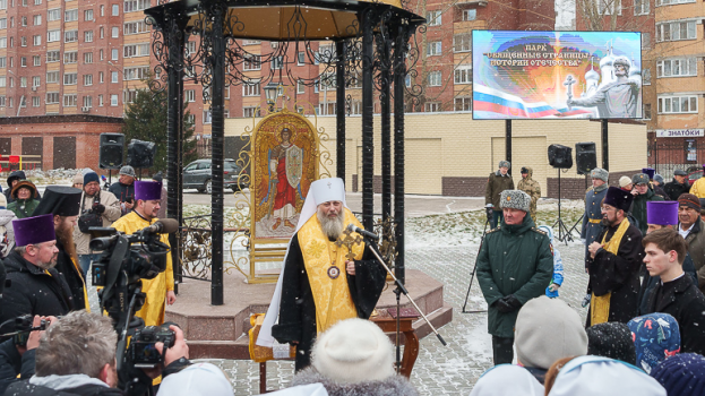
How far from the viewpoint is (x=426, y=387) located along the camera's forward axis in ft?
20.2

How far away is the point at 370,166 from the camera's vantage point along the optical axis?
8521 mm

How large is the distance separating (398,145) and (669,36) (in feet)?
141

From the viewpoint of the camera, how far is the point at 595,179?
1223 cm

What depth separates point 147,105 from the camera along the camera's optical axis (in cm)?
3421

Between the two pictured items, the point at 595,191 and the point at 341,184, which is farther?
the point at 595,191

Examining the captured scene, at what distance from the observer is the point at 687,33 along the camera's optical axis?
4447cm

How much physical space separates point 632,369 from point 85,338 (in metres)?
1.83

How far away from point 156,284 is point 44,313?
201 centimetres

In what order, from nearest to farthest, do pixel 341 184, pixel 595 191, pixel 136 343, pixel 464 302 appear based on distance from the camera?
1. pixel 136 343
2. pixel 341 184
3. pixel 464 302
4. pixel 595 191

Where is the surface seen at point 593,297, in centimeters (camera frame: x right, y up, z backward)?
(201, -83, -581)

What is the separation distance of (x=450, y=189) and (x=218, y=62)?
25.4 m

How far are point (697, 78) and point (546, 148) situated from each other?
1980 centimetres

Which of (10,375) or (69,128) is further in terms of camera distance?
(69,128)

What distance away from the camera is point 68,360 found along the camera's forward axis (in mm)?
2545

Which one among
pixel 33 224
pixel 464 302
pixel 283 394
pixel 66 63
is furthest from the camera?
pixel 66 63

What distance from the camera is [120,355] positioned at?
2.75 meters

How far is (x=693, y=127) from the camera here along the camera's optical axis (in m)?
44.0

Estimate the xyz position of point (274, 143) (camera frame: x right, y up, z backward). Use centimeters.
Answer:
(-104, 74, -968)

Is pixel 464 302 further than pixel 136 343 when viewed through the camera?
Yes

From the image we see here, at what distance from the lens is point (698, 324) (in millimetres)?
4193

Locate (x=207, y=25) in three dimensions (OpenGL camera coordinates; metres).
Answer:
(-1.65, 1.99, -8.33)

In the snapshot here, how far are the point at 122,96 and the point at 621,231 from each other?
2822 inches
